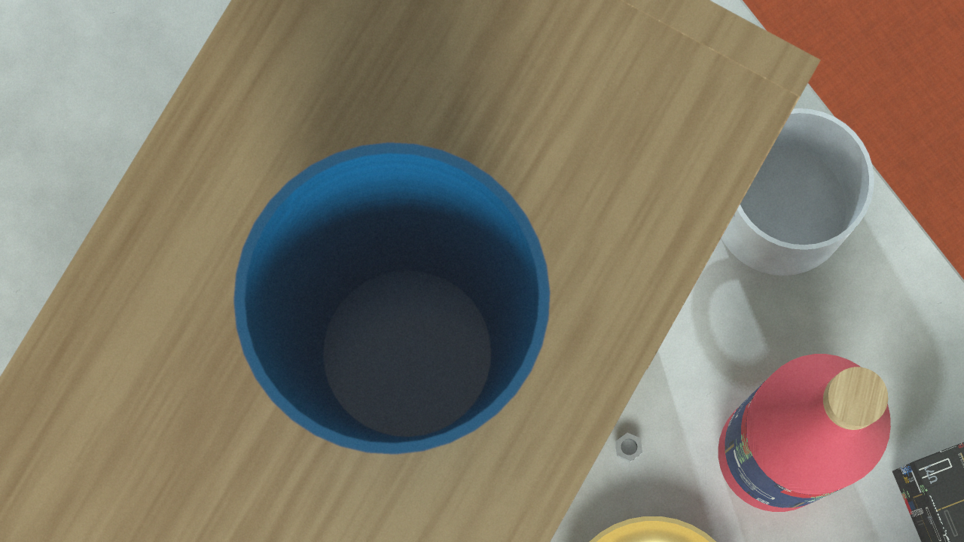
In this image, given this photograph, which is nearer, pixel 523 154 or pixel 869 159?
pixel 523 154

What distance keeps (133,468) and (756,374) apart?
2.444 feet

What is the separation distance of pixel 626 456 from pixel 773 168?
0.704 feet

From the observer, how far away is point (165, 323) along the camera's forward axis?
0.680m

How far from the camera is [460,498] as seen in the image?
669mm

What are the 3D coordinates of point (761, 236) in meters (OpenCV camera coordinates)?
(0.171, -0.021, 1.284)

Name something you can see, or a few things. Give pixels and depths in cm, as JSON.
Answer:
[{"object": "bottle", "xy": [805, 433], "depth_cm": 112.2}, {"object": "mug", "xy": [803, 196], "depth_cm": 137.5}]

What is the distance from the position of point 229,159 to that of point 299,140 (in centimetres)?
2.4

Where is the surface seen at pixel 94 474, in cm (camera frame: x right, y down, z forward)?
(-12.4, 6.5, 67.1)

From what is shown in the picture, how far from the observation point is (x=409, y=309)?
26.63 inches

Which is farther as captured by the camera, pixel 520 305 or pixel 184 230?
pixel 184 230

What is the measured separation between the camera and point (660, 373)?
4.456ft

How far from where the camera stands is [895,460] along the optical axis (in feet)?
4.422

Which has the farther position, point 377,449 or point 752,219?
point 752,219

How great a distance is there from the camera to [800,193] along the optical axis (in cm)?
137.5

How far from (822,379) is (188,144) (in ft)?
1.726

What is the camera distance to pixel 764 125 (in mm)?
691

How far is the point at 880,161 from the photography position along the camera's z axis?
2.303m
